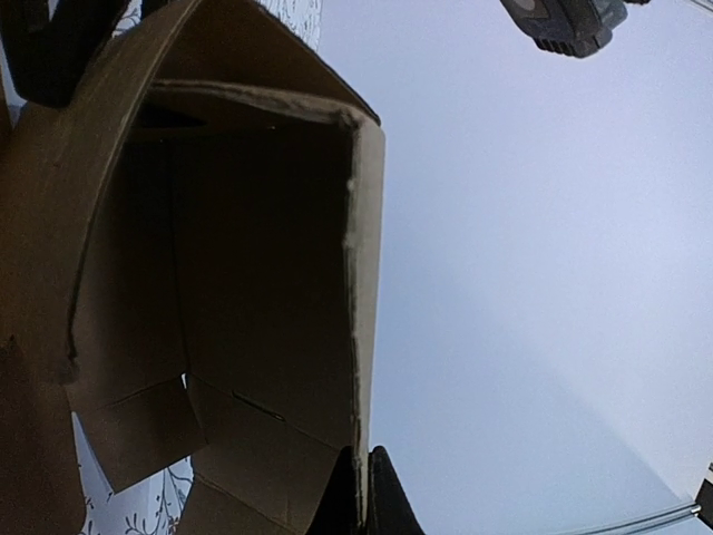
Q1. Who's closer to the camera, pixel (235, 251) or pixel (597, 195)?
A1. pixel (235, 251)

Q2. Who's closer to the camera, pixel (98, 263) or pixel (478, 499)?
A2. pixel (98, 263)

Q3. Quick one: depth of pixel (633, 317)?
A3. roughly 0.539 m

Q4. Give me the range from the camera to pixel (490, 234).
A4. roughly 0.554 m

Q5. How far is pixel (597, 195) to pixel (643, 48)?
A5. roughly 0.354 m

Q6. Quick one: depth of pixel (643, 48)?
A6. roughly 0.518 m

Q7. Pixel (633, 317) is how far from pixel (235, 251)?
A7. roughly 0.670 m

Q8. Measure pixel (98, 263) to pixel (490, 234), straight line.
A8. roughly 0.525 m

